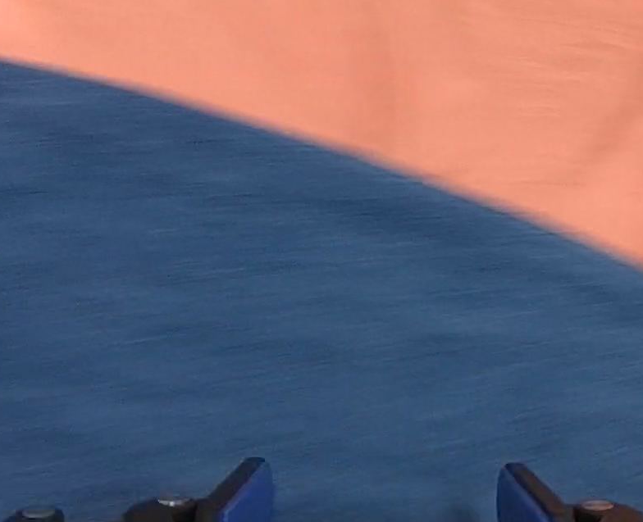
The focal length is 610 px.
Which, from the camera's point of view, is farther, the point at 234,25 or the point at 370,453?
the point at 234,25

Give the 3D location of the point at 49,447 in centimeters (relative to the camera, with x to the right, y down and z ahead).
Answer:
(-8.7, 5.5, 17.2)

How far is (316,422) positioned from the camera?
0.631 feet

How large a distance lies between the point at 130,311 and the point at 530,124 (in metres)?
0.228

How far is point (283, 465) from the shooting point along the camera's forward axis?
182 millimetres

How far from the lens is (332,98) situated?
305mm

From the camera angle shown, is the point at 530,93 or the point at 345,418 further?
the point at 530,93

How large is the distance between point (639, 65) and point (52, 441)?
41.5cm

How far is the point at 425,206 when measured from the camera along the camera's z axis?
0.249m

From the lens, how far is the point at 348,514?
0.570 feet

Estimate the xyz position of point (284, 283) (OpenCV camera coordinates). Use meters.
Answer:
(-0.014, 0.008, 0.221)

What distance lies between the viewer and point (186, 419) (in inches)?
7.35

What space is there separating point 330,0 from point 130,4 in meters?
0.125

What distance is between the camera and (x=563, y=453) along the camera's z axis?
0.638ft

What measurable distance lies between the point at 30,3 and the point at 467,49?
0.904 ft

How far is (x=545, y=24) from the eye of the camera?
15.30 inches

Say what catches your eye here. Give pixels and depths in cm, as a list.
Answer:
- sheet (478,20): 37.5 cm
- pants (231,284): 21.7 cm

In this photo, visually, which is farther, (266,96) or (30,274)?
(266,96)
